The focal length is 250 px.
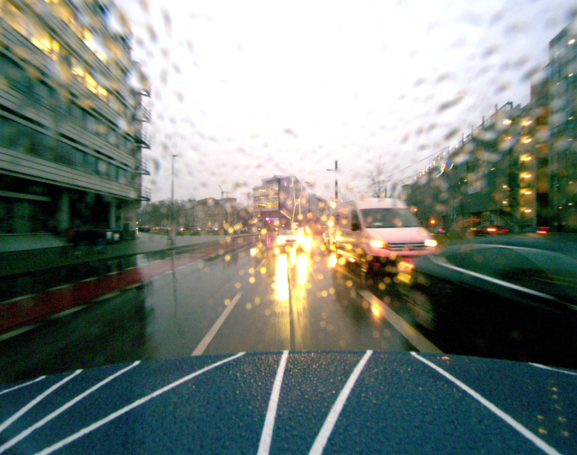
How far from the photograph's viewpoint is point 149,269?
10070mm

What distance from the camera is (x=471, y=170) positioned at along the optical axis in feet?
211

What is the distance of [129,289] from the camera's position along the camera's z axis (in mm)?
6927

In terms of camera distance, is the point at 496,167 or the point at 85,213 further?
the point at 496,167

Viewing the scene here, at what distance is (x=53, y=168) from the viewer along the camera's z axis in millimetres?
15688

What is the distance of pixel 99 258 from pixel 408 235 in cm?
1504

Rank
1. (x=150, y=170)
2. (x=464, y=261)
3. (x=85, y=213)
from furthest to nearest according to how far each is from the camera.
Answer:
(x=150, y=170) → (x=85, y=213) → (x=464, y=261)

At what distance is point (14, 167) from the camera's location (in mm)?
13124

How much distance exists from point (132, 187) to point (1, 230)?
12.5m

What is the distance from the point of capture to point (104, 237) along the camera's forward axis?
1426 cm

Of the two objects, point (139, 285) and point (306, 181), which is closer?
point (139, 285)

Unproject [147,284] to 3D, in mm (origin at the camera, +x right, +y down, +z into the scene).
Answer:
(-4288, 1743, 7505)

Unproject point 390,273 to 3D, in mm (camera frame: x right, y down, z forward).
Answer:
(2877, 1299, 7022)

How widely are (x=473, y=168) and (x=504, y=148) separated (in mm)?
13016

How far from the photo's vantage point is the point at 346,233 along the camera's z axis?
9.57m

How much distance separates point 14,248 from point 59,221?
377 cm

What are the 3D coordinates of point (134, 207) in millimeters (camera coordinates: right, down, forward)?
(-18463, -2352, 29437)

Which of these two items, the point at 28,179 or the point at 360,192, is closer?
the point at 28,179

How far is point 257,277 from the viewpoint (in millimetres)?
8168

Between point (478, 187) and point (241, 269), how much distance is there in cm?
6404

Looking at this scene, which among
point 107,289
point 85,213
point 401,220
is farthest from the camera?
point 85,213

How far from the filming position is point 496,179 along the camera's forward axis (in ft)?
157

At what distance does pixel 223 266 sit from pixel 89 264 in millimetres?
6704
